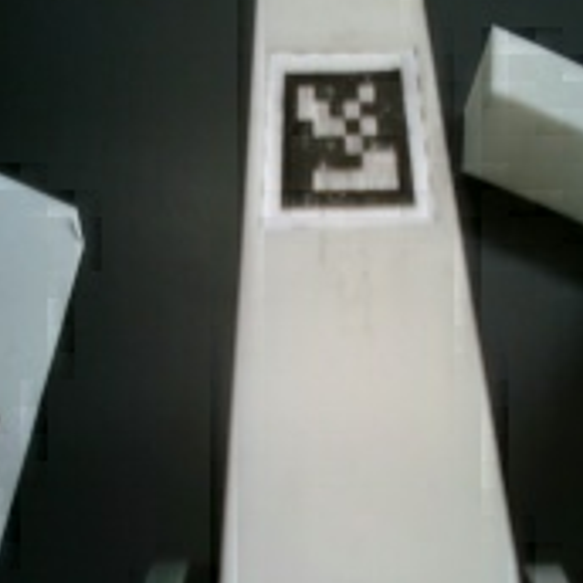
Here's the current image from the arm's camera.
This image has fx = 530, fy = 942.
The distance between the lens and the spot at (x=506, y=116) is 21cm.
The camera's distance to the spot at (x=5, y=391) comes out to 19cm.
As the crow flies, the spot at (x=110, y=45) to the spot at (x=554, y=554) is 21cm.
The depth of the spot at (x=211, y=259) is 21cm.
The spot at (x=110, y=45) is at a depth of 23cm.
The vector from the spot at (x=161, y=279) to the spot at (x=211, y=259) has a length of 2cm.
From the lens, the spot at (x=554, y=554) is about 19cm away.
